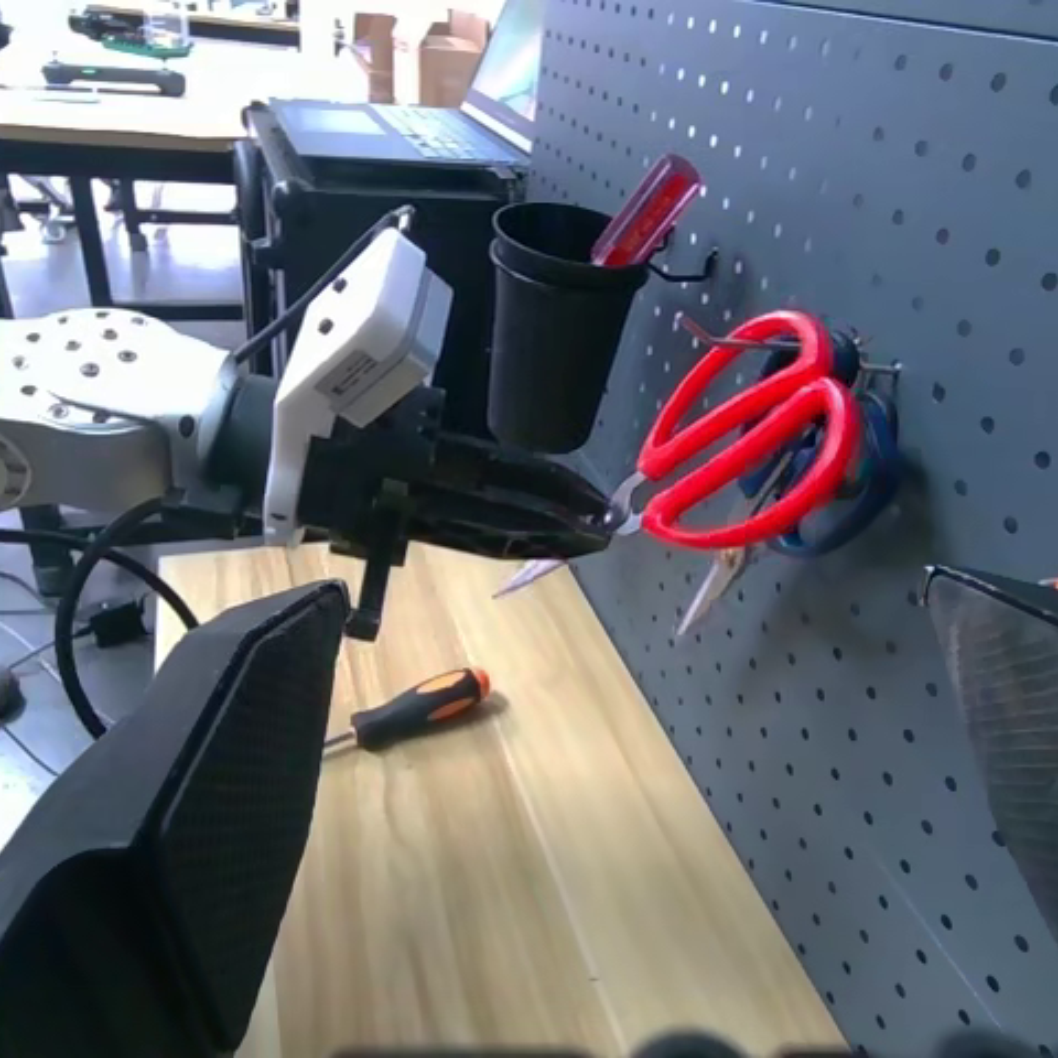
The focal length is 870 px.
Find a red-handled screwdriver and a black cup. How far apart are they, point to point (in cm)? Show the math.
Red-handled screwdriver: pixel (452, 693), depth ≈ 51.0 cm
Black cup: pixel (560, 307), depth ≈ 41.5 cm
Offset across the image ≈ 21.2 cm
Depth offset = 51.0 − 41.5 = 9.5 cm
Distance = √(offset across the image² + depth offset²) = √(21.2² + 9.5²) = 23.2 cm
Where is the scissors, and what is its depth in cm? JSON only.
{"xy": [801, 395], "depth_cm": 28.3}
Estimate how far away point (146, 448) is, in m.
0.273
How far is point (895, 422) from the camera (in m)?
0.309
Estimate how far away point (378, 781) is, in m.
0.474
